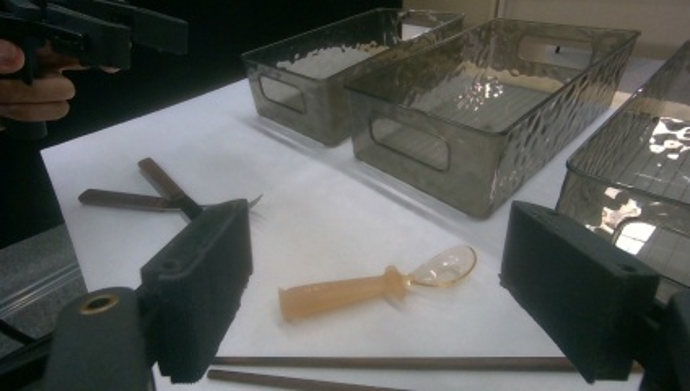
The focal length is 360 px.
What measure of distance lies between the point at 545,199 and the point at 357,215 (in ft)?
0.50

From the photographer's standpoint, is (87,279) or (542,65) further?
(542,65)

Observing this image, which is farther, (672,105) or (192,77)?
(192,77)

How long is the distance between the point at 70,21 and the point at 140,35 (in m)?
0.08

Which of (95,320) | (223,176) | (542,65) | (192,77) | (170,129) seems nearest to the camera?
(95,320)

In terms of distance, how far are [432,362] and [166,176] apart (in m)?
0.31

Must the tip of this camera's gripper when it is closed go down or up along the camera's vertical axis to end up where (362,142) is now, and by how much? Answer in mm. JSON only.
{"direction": "up", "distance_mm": 57}

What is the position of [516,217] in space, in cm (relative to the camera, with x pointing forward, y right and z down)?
(8.8, 4.3, 0.5)

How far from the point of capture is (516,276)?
9.0 centimetres

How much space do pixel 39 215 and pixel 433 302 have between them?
156.0cm

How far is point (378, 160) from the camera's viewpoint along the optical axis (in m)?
0.33

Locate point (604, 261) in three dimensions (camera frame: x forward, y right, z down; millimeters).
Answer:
(66, 49, 12)

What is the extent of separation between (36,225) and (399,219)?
1525 millimetres

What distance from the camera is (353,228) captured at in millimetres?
283

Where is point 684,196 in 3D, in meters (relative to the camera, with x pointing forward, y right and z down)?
(0.269, 0.260, 0.000)

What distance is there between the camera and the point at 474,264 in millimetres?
239

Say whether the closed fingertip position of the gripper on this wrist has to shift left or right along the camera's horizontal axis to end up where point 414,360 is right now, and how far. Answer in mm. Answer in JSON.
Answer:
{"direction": "right", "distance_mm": 29}

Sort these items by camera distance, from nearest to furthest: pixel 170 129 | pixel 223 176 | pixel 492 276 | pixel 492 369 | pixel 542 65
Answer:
pixel 492 369
pixel 492 276
pixel 223 176
pixel 542 65
pixel 170 129

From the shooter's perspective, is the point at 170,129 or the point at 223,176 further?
the point at 170,129

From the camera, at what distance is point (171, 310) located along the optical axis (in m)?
0.06

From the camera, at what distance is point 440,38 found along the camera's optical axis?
1.439 ft

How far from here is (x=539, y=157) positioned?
0.29 m

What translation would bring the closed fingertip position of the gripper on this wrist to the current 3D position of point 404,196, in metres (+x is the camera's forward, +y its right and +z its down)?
(0.195, 0.043, -0.006)

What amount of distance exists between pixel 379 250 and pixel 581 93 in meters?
0.22

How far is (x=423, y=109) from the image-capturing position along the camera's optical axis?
16.26 inches

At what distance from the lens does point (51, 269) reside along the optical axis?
1193mm

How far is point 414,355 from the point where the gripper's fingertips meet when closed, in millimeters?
123
